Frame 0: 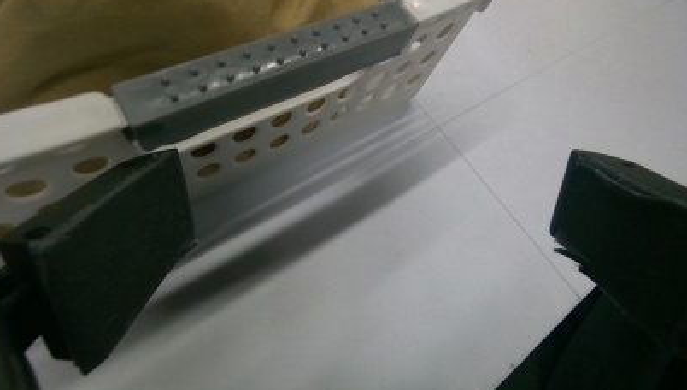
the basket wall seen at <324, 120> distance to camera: 153mm
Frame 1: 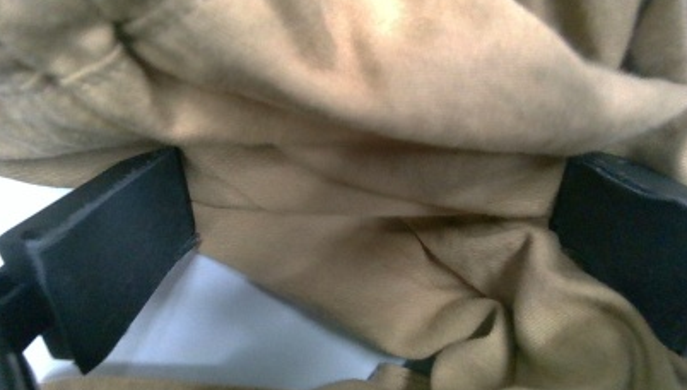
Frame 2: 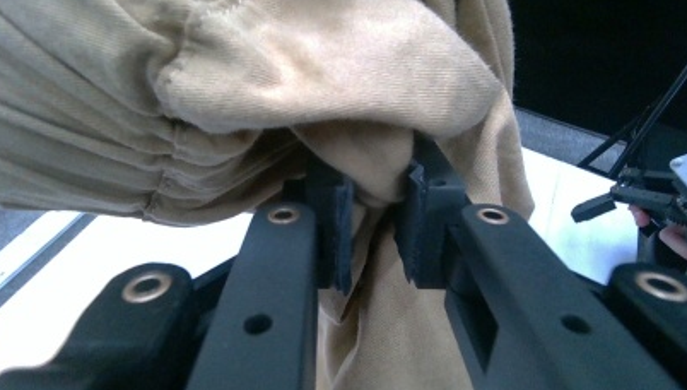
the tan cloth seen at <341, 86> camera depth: 80mm
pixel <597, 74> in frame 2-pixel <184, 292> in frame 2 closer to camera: Pixel <184, 292> in frame 2
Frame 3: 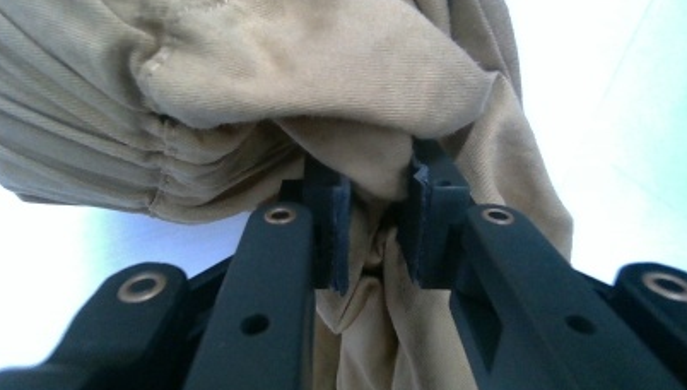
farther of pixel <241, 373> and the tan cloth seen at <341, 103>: The tan cloth seen at <341, 103>
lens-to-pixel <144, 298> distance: 60mm
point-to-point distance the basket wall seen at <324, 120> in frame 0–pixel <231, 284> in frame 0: 75mm
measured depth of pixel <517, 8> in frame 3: 268mm
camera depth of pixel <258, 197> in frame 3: 109mm
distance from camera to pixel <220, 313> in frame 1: 92mm
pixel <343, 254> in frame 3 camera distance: 91mm
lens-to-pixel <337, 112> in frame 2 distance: 80mm
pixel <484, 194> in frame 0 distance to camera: 185mm
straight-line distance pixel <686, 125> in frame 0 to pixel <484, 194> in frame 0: 170mm
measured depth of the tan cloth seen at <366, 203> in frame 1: 82mm
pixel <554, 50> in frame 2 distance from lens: 1095mm
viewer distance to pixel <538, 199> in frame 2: 486mm
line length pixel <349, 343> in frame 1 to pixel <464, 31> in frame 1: 70mm
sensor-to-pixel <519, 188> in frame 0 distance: 191mm
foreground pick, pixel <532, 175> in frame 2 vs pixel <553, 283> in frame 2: Pixel <553, 283> in frame 2
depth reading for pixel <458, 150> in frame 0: 193mm
